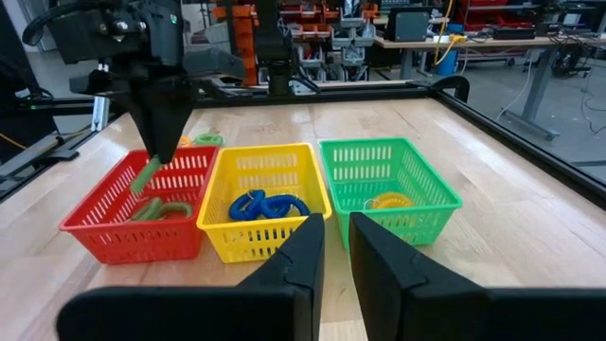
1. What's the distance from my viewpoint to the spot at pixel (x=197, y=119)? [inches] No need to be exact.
25 inches
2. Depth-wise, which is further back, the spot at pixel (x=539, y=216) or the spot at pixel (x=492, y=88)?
the spot at pixel (x=492, y=88)
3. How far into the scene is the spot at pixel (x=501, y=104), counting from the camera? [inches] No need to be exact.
121 inches
